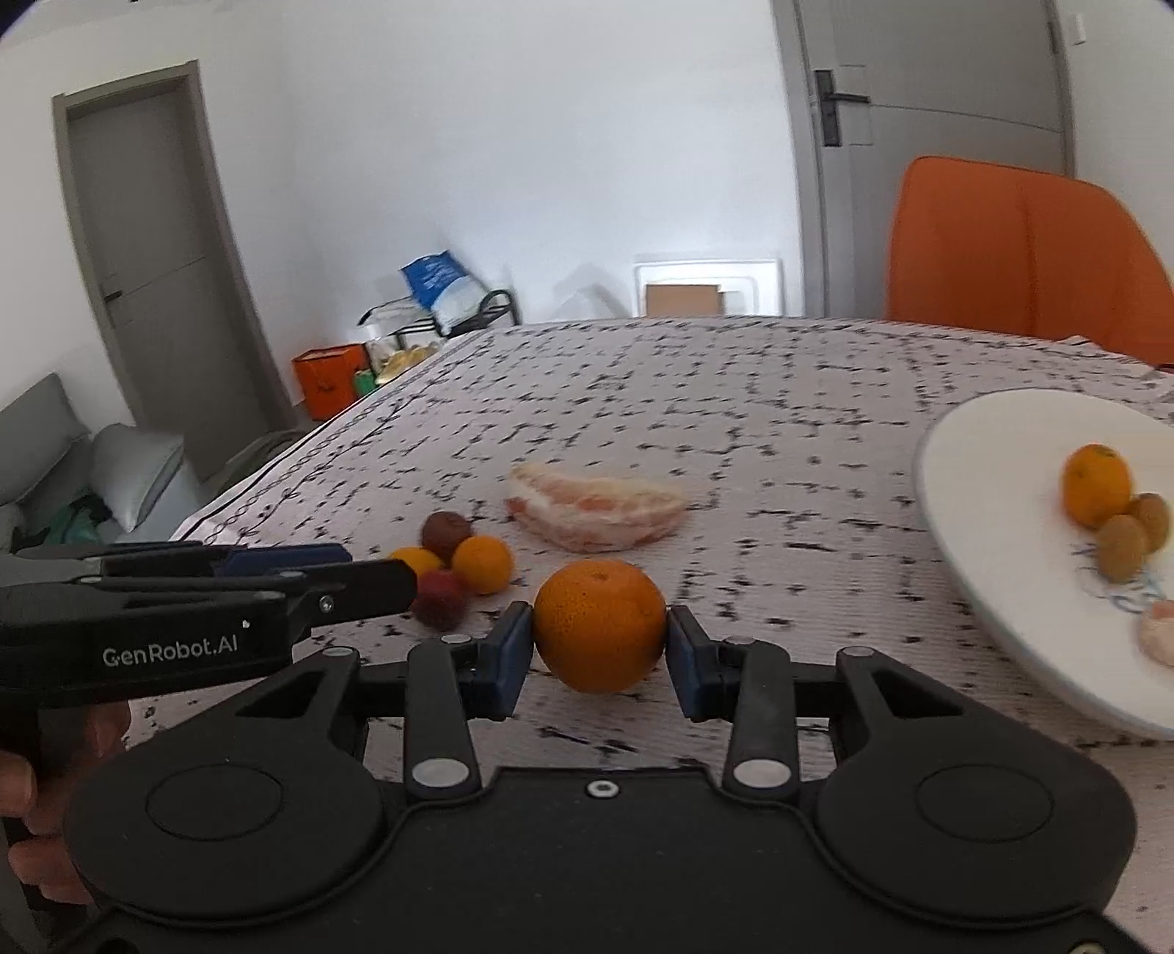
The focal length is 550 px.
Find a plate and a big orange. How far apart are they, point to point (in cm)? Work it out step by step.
Plate: pixel (976, 529), depth ≈ 17.0 cm
Big orange: pixel (600, 624), depth ≈ 12.2 cm
Difference across the image ≈ 14.1 cm
Depth difference = 17.0 - 12.2 = 4.8 cm
Distance = √(difference across the image² + depth difference²) = √(14.1² + 4.8²) = 14.9 cm
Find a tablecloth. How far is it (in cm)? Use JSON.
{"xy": [734, 382], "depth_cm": 33.7}
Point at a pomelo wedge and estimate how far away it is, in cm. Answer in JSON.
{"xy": [599, 507], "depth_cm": 22.5}
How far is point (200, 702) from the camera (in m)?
0.176
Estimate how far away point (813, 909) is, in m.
0.035
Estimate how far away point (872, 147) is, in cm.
115.6
